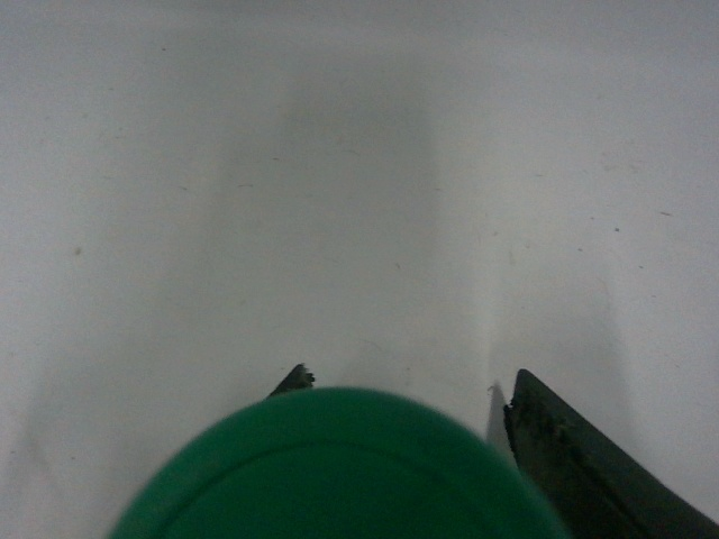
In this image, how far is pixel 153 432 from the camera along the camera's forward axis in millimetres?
106

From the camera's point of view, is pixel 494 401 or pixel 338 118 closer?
pixel 494 401

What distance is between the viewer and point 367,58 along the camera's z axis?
0.497 feet

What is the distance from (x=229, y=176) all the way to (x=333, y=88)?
4.6 cm

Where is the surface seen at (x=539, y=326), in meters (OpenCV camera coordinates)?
(0.044, 0.013, 0.115)

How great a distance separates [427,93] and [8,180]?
0.13 meters

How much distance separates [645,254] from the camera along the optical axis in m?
0.12

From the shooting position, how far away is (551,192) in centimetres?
13.1

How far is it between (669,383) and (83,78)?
198mm

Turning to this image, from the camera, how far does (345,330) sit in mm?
114

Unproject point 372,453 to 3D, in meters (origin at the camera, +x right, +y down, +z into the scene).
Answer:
(0.000, 0.025, 0.063)

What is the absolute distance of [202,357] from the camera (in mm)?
112

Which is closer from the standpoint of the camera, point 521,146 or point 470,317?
point 470,317

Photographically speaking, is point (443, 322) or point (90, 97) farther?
point (90, 97)

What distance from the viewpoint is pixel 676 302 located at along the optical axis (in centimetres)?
11.8

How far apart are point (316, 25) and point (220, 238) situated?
8.8 centimetres

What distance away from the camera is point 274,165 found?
135 millimetres

